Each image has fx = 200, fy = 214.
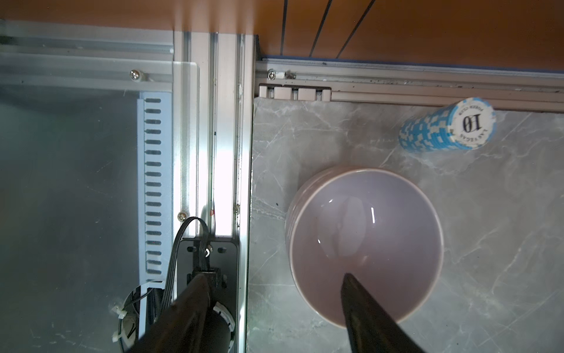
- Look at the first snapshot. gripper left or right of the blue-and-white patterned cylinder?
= left
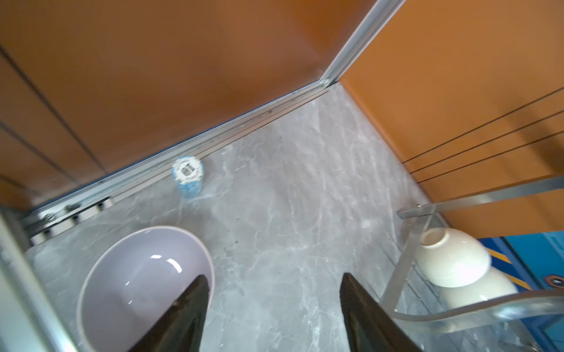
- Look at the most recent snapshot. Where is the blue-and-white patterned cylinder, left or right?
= left
